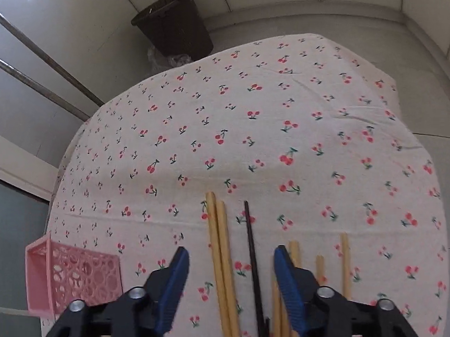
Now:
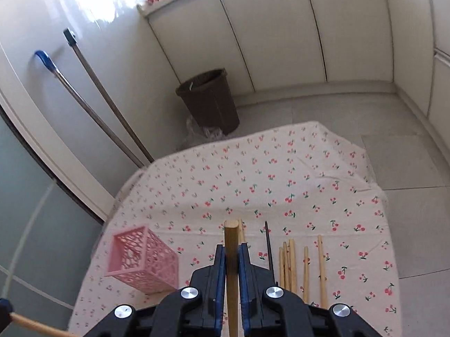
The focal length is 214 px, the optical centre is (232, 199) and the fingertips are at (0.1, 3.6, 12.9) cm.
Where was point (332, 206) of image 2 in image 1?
[365, 175]
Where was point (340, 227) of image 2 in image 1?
[381, 218]
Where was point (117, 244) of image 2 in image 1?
[34, 261]
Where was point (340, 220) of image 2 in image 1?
[380, 203]
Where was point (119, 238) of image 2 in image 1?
[34, 252]
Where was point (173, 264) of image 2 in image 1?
[112, 275]
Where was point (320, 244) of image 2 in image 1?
[347, 249]
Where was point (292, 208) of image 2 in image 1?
[293, 177]
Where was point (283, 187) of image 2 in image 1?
[275, 134]
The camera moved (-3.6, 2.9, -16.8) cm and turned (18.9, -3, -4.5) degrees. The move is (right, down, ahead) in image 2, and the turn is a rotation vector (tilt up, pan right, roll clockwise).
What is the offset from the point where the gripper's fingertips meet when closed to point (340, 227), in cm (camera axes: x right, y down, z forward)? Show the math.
Same point in image 1: (381, 218)
Lens distortion: large, but it mostly cancels out here
Without the rotation = (381, 218) rotated by (-18.9, 3, 4.5) degrees = (410, 311)
Disparity in y = 311 - 227 = 84 px
Pixels from centre = 311 - 199 = 112 px
Depth = (focal length · move down - pixels from centre · move ahead) / disparity = (214 · 2.9 - 112 · (-16.8)) / 84 = (620.6 - (-1881.6)) / 84 = 2502.2 / 84 = 29.8 cm
Right of the camera ≈ 16.8 cm
Down from the camera ≈ 4.3 cm
From the fingertips = (right, down, depth) - fingertips = (16.8, 4.3, 29.8) - (0.1, 3.6, 12.9) = (16.7, 0.7, 16.9) cm
Between the fingers? no
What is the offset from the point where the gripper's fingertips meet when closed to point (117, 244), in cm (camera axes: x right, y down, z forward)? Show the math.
Same point in image 1: (34, 261)
Lens distortion: too large to triangulate
Depth by eye ≈ 30.5 cm
Right of the camera ≈ -18.5 cm
Down from the camera ≈ 7.1 cm
From the fingertips = (right, down, depth) - fingertips = (-18.5, 7.1, 30.5) - (0.1, 3.6, 12.9) = (-18.6, 3.5, 17.6) cm
Between the fingers? no
